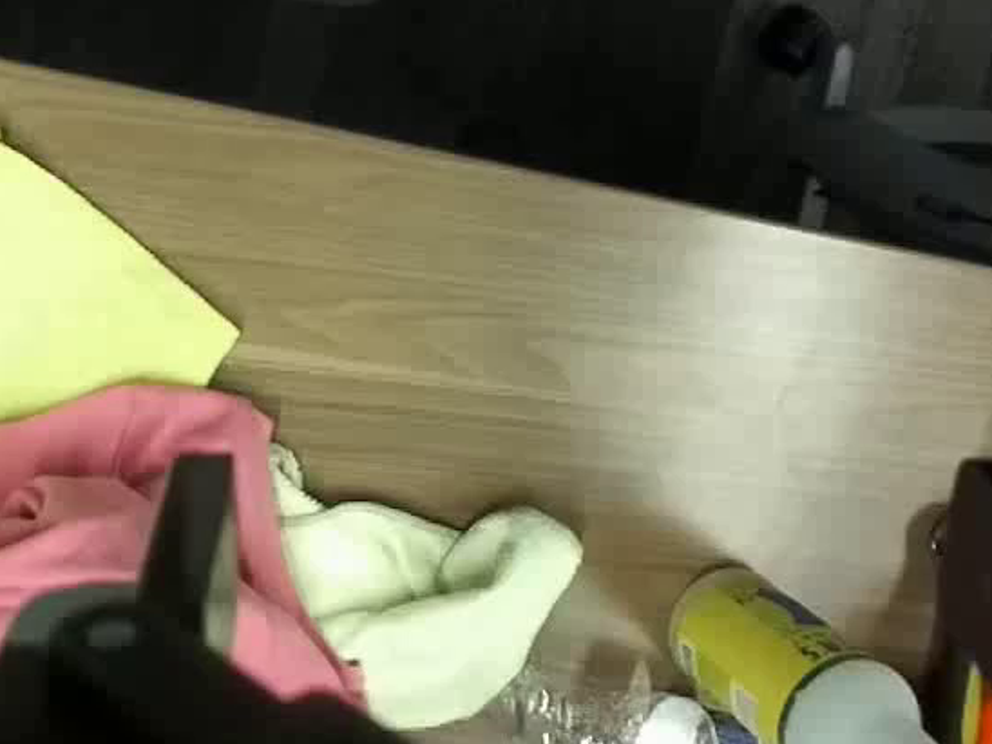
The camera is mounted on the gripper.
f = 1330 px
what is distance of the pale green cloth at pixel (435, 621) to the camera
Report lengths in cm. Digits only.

65.2

